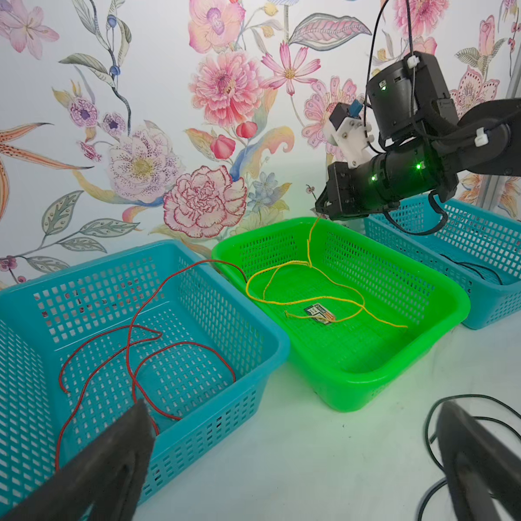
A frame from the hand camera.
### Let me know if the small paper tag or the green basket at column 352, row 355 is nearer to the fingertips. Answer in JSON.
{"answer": "green basket"}

